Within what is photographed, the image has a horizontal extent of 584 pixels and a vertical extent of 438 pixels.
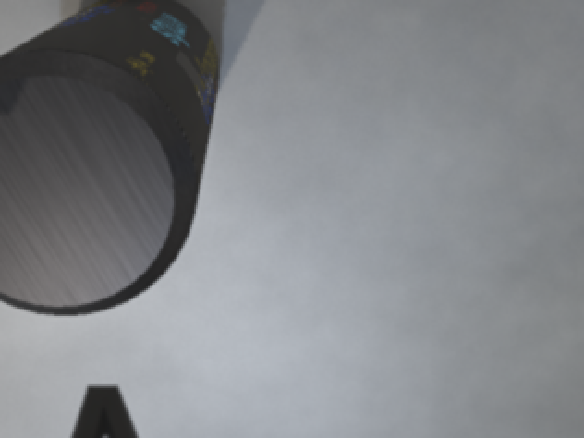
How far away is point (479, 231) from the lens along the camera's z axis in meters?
0.308

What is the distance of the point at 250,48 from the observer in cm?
28.2

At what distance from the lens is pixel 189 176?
160mm

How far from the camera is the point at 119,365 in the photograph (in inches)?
12.58

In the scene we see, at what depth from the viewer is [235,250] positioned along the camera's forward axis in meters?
0.306

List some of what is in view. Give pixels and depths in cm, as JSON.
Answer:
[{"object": "can", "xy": [74, 158], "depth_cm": 15.4}]
